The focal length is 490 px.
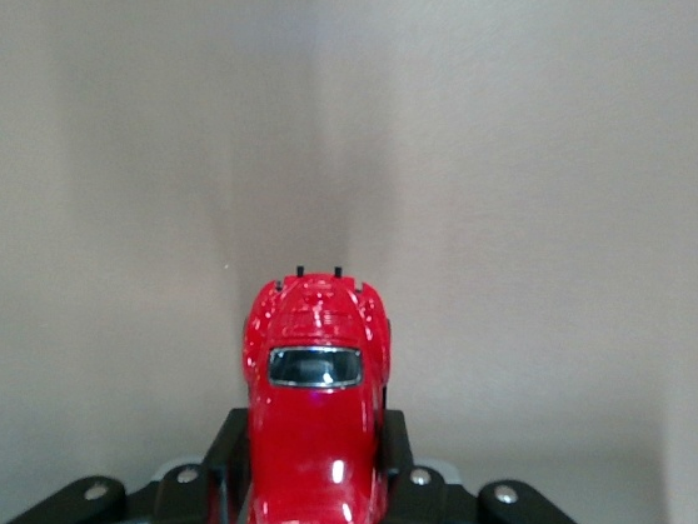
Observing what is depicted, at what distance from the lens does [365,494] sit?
13.0 centimetres

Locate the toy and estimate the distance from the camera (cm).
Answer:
(317, 424), 12.7 cm

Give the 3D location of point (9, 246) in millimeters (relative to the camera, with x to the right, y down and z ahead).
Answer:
(-155, -7, 220)

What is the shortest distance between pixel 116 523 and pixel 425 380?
0.146 m

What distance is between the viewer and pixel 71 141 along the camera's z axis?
21.3 centimetres

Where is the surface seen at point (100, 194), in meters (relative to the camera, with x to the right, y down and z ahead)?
(-0.111, -0.030, 0.216)

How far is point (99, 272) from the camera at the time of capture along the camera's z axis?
22.0 cm

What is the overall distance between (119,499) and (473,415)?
0.161m

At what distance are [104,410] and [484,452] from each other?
181 millimetres

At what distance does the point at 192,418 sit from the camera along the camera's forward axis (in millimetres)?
228

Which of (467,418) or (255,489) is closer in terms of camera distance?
(255,489)

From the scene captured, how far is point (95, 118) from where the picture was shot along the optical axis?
0.211 m

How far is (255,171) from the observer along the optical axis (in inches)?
8.38

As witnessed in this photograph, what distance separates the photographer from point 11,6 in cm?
20.5

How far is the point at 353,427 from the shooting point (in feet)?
0.423

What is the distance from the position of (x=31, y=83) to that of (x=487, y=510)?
0.239m

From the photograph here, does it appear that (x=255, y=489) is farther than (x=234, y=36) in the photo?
No

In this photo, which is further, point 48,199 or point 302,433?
point 48,199
